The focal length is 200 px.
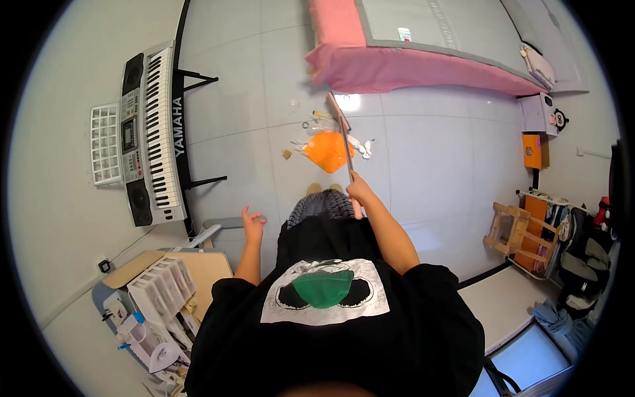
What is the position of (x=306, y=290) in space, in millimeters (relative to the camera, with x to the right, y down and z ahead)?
(-14, 141, 263)

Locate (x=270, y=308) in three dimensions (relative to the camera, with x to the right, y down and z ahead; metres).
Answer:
(-0.062, 0.156, 0.232)

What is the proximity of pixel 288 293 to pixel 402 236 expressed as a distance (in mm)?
292

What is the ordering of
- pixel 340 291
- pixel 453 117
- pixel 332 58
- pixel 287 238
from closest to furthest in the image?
pixel 340 291 → pixel 287 238 → pixel 332 58 → pixel 453 117

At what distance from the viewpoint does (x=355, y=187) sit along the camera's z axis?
22.14 inches

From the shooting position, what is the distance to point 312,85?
1192 millimetres

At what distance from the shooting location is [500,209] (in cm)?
134.7

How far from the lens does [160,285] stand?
57.7cm

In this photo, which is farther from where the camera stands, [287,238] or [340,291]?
[287,238]

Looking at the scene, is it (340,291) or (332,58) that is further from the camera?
(332,58)

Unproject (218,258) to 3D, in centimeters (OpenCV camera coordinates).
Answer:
(-41.7, 28.5, 75.1)

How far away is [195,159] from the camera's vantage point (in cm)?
140.6

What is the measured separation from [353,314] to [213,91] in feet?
5.67

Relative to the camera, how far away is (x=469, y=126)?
1204 mm

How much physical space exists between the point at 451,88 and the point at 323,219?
1433mm

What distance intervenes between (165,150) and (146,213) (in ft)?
1.16

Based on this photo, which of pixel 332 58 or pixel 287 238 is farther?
pixel 332 58

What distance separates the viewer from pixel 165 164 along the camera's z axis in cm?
75.0

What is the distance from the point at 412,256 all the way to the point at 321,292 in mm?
244

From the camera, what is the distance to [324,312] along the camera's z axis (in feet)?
0.75

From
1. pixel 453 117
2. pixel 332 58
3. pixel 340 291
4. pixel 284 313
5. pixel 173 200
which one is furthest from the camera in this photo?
pixel 453 117

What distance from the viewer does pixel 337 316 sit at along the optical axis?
22.0 cm

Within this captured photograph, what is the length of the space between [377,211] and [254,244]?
1.168ft
